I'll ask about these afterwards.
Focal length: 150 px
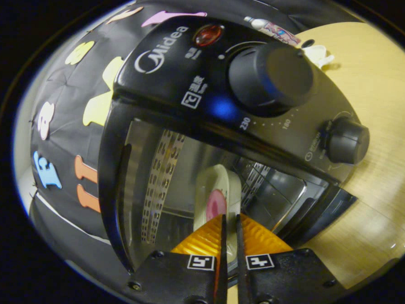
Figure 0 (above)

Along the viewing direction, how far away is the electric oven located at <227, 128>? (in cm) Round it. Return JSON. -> {"value_cm": 6}
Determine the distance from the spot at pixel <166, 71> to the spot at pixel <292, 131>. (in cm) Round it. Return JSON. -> {"value_cm": 7}
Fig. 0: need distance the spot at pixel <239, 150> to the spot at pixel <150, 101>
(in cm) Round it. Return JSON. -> {"value_cm": 5}
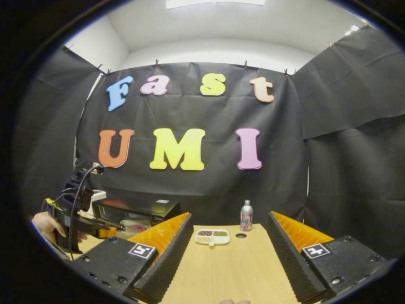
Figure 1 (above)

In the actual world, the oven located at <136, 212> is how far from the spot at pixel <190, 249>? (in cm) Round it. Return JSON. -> {"value_cm": 28}
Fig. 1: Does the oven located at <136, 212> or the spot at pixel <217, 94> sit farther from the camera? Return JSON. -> {"value": "spot at pixel <217, 94>"}
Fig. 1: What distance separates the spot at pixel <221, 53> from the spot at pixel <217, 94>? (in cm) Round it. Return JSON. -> {"value_cm": 89}
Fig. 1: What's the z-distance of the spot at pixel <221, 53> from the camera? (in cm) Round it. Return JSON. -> {"value_cm": 131}
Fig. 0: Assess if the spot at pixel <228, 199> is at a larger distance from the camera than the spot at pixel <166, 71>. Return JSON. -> {"value": true}
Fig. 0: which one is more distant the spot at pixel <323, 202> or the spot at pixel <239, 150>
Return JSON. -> {"value": "spot at pixel <323, 202>"}
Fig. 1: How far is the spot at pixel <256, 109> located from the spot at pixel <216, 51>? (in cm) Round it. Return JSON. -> {"value_cm": 111}
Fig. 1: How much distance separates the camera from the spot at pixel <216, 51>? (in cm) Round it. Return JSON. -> {"value_cm": 133}
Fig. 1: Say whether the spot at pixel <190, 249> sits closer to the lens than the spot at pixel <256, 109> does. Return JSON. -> {"value": true}
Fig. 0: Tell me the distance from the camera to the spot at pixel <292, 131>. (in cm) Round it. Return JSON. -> {"value_cm": 6}
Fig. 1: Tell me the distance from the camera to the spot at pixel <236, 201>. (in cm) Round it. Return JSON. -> {"value_cm": 83}
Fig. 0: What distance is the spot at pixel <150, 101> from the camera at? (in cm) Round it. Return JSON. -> {"value_cm": 6}
